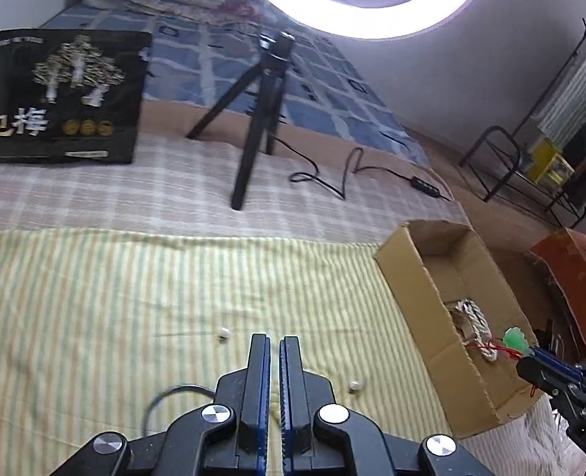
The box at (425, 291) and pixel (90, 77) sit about 41.2 cm from each other.
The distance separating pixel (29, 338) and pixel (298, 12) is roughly 37.0 cm.
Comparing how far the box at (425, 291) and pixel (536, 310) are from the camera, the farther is pixel (536, 310).
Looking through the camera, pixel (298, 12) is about 28.8 cm away.
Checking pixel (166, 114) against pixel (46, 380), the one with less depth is pixel (46, 380).
